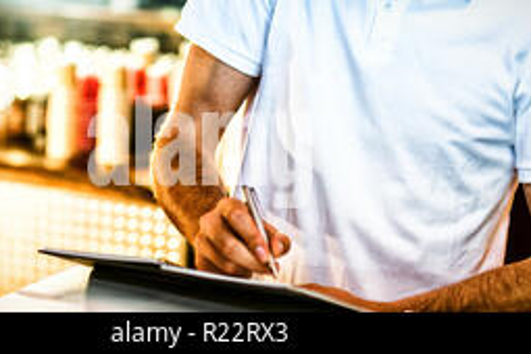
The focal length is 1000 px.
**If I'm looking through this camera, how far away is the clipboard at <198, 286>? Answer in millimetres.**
~992 millimetres

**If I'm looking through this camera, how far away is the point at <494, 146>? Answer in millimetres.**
~1366 millimetres

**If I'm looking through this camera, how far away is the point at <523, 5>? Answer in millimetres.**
~1333 millimetres

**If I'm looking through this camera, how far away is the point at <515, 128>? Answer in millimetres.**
~1353 millimetres

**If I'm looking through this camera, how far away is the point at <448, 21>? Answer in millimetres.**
~1339 millimetres

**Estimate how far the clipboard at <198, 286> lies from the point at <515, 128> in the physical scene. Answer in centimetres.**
~58.8 centimetres

